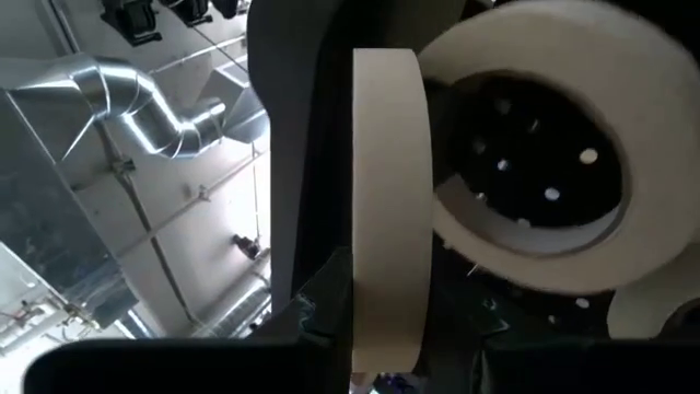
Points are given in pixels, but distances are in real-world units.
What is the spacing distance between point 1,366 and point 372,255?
10.533 feet

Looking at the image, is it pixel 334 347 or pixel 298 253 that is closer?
pixel 334 347

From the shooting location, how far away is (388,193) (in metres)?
0.088

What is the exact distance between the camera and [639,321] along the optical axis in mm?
128

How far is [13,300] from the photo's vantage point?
2.146 m

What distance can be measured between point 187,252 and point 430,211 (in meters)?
3.519

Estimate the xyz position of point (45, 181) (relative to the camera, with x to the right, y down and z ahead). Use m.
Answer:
(-1.544, -0.087, 1.761)

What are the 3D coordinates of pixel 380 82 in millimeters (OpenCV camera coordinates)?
(7, -31, 96)

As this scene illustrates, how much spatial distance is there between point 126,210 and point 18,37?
1213 millimetres

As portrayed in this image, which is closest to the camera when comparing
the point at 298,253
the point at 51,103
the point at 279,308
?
the point at 298,253

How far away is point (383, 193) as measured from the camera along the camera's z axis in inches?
3.46

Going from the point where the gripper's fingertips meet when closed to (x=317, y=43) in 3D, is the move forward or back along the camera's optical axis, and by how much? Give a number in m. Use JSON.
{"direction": "forward", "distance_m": 0.026}

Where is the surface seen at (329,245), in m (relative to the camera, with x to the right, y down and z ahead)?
(-0.018, 0.036, 0.274)

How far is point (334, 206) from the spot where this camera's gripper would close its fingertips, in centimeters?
12.6

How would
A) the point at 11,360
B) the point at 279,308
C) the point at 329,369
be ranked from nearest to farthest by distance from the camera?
the point at 329,369, the point at 279,308, the point at 11,360

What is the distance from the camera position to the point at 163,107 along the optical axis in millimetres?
1939

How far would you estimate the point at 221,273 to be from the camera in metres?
3.806

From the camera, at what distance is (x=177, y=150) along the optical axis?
6.741 ft

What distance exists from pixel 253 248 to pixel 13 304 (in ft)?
6.821

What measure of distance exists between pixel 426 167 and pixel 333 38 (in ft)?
0.254

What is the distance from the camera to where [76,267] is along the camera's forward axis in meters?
2.182

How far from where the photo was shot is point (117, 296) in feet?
8.394

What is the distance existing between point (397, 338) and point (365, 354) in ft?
0.033

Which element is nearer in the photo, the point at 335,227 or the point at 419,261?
the point at 419,261

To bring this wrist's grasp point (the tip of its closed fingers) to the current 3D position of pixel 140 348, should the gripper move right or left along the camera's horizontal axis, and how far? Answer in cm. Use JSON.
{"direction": "left", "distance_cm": 3.2}

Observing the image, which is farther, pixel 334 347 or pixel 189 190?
pixel 189 190

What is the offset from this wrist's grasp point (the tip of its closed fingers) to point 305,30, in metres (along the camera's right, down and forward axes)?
(-0.029, -0.083, 0.026)
